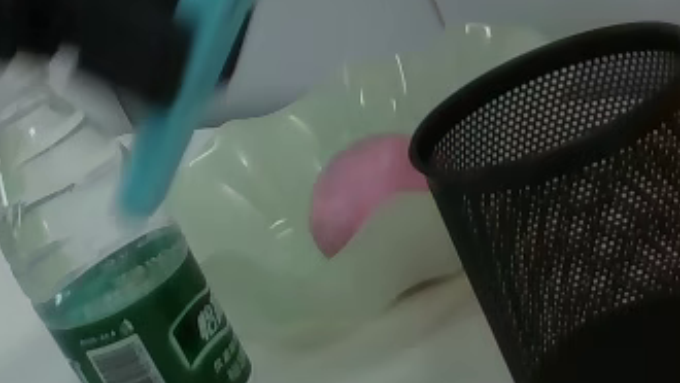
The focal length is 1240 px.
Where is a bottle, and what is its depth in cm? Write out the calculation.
Position in the image: (116, 285)
Edges: (47, 326), (184, 241)
Apparent size = sqrt((184 - 47)^2 + (326 - 241)^2) = 161 px
Real size: about 5.7 cm
Depth = focal length * real size / apparent size = 1240 * 5.7 / 161 = 43.9 cm
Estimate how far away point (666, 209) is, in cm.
33.5
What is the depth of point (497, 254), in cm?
35.0
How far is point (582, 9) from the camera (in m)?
0.61
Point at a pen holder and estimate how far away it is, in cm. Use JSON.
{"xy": [578, 169], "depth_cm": 32.5}
